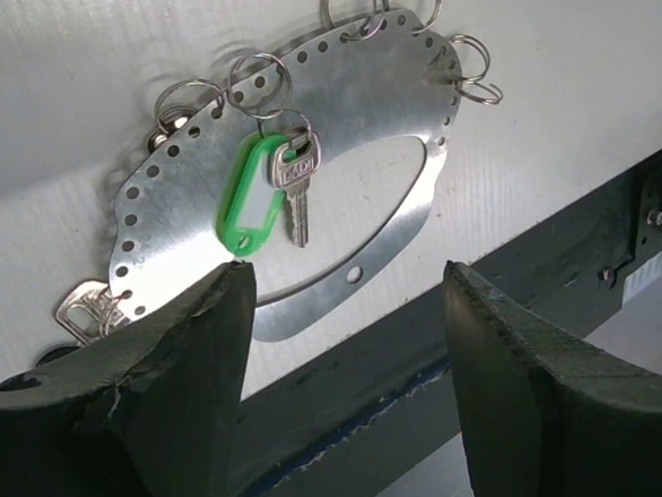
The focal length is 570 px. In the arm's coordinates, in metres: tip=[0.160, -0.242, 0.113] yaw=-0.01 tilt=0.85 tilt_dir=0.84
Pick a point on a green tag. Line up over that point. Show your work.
Green tag: at (249, 214)
Spot straight below the gripper: (213, 203)
Offset right in the picture ≈ 0.013 m
Offset up in the picture ≈ -0.006 m
Picture right, in the arm's axes = (cos(yaw), sin(yaw)) = (cos(-0.01), sin(-0.01)) = (1.000, -0.010)
Picture up, in the arm's axes = (-sin(yaw), cos(yaw)) = (0.010, 1.000)
Move = offset right × picture right + offset up × picture up = 0.013 × (1.000, -0.010) + (-0.006) × (0.010, 1.000) = (0.013, -0.006) m
Target = tip + move = (0.160, -0.242) + (0.013, -0.006) = (0.173, -0.248) m
Length of the move = √(0.013² + (-0.006)²) = 0.014 m
Lined up before moving (within 0.02 m)? 0.014 < 0.02, so yes
